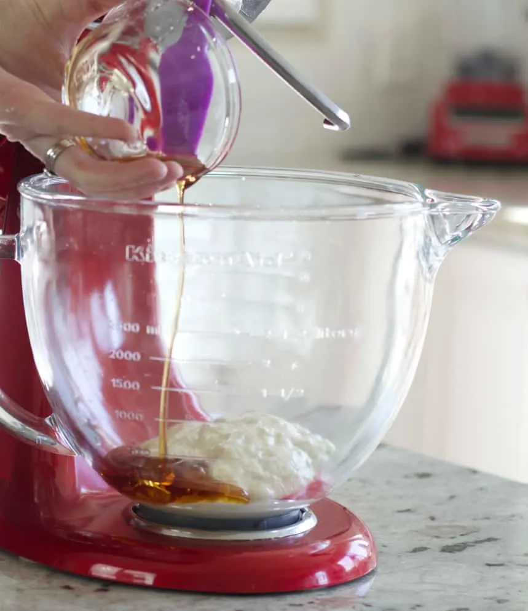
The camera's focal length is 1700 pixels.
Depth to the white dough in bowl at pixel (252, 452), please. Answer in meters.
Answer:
0.925
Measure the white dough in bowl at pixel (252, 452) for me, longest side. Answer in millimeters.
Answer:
98
